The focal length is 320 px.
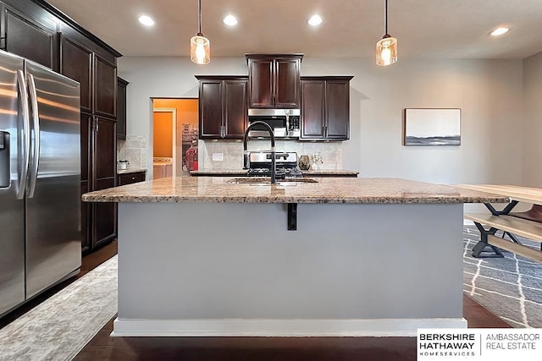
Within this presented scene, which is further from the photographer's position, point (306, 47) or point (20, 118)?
point (306, 47)

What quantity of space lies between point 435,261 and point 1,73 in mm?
2823

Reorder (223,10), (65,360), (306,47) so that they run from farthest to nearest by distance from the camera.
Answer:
(306,47), (223,10), (65,360)

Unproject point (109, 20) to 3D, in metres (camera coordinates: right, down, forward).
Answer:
(-1.83, -1.81, 3.68)

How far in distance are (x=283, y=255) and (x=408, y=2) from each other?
2875 mm

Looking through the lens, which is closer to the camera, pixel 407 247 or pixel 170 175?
pixel 407 247

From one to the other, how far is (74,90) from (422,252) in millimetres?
2918

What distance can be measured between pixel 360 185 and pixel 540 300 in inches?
65.6

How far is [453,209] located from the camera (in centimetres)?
187

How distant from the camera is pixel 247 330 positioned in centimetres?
187

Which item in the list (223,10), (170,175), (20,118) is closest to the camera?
(20,118)

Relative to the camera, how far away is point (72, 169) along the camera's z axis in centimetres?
273

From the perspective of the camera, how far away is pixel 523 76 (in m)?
5.02

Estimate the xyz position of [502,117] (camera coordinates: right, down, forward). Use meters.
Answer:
(3.62, -0.98, 5.08)

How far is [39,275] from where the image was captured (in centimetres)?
234

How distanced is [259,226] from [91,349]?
1117 mm

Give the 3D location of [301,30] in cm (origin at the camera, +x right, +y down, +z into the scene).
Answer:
(36, -181, 390)

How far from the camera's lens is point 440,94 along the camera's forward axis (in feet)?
16.5

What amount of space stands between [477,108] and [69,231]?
5.65m

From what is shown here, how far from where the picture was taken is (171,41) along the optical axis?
4.32m

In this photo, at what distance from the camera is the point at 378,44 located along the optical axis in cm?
252

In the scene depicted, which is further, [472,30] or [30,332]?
[472,30]

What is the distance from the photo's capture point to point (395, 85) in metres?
5.05
